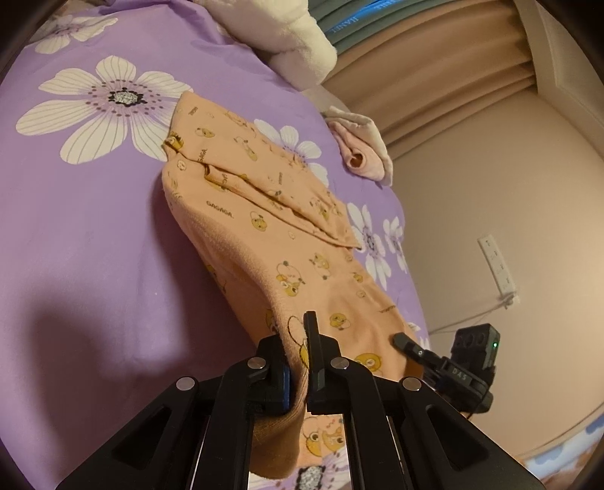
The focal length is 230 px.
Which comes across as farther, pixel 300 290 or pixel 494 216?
pixel 494 216

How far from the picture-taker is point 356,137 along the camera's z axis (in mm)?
630

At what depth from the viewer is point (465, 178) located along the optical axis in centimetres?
116.9

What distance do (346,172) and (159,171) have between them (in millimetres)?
547

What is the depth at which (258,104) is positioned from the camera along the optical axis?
1.394 feet

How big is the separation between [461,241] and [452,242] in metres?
0.058

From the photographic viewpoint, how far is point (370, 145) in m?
0.645

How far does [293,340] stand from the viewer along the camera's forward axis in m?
0.091

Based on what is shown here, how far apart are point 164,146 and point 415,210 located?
147.8 centimetres

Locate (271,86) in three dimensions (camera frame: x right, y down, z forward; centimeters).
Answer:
(-7.1, -41.7, 44.6)

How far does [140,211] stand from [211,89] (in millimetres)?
318

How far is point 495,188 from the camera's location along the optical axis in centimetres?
100.7

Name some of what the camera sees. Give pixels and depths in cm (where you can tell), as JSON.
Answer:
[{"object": "small orange garment", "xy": [264, 225], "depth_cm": 27.6}, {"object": "purple flowered bedspread", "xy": [76, 245]}]

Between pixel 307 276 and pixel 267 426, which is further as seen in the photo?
pixel 307 276

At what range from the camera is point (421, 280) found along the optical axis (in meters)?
1.204

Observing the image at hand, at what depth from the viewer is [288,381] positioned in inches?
2.87

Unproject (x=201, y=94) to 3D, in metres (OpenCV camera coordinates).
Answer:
(-0.167, -0.276, 0.293)
